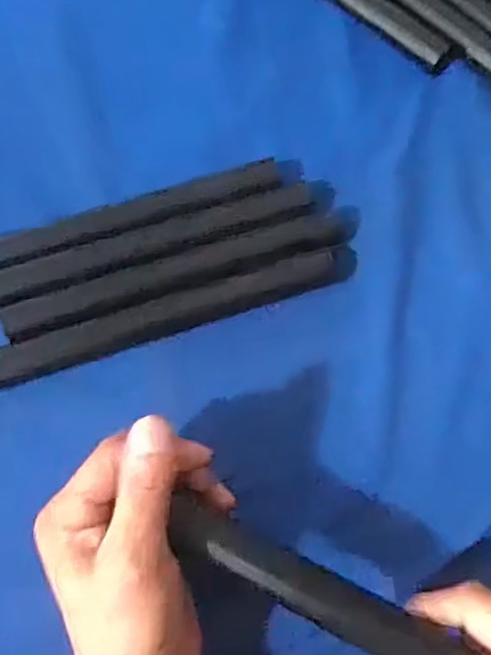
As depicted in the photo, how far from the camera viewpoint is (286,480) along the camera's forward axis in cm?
37.5

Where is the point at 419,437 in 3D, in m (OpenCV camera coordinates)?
(0.105, 0.066, 0.393)

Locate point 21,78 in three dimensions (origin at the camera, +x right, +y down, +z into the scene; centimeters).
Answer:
(-17.4, -19.3, 51.4)

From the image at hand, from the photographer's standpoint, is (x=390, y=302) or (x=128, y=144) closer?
(x=390, y=302)

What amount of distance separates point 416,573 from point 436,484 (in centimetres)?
5.4

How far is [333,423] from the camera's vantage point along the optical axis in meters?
0.394

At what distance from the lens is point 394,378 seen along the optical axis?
1.334 feet

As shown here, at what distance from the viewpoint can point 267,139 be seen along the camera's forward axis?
0.496m

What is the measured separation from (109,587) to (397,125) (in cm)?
36.9

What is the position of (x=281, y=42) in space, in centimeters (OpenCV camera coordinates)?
(2.9, -22.4, 52.2)

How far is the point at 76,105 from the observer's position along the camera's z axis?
50.3cm

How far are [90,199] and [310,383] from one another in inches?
8.04

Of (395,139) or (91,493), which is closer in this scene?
(91,493)

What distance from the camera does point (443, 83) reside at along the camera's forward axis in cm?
49.0

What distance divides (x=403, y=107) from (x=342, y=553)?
0.320 metres

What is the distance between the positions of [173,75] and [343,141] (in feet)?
0.477

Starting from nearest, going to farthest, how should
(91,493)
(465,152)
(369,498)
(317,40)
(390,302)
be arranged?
1. (91,493)
2. (369,498)
3. (390,302)
4. (465,152)
5. (317,40)

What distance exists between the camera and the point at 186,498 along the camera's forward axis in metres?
0.313

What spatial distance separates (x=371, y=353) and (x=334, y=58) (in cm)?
24.5

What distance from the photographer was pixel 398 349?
0.414m

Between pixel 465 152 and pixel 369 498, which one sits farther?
pixel 465 152

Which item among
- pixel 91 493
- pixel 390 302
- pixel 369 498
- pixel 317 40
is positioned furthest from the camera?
pixel 317 40

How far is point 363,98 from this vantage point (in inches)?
19.55
